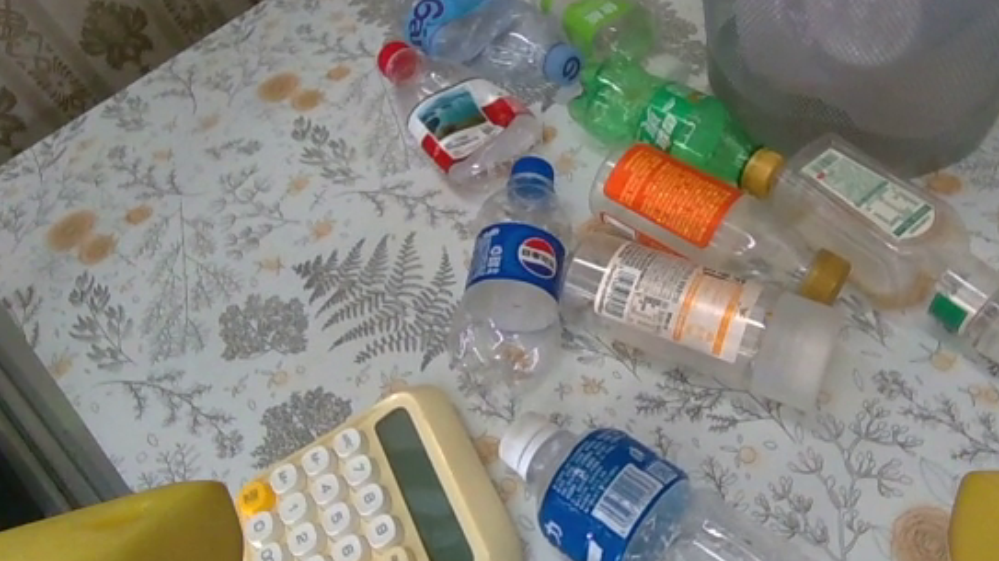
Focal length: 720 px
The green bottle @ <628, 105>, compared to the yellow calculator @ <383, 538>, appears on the right side in the image.
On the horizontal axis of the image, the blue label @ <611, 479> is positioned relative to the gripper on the right.
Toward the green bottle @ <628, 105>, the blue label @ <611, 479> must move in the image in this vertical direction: up.
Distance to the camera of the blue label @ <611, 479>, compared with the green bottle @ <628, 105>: closer.
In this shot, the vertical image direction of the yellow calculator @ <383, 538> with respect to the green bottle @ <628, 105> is down.
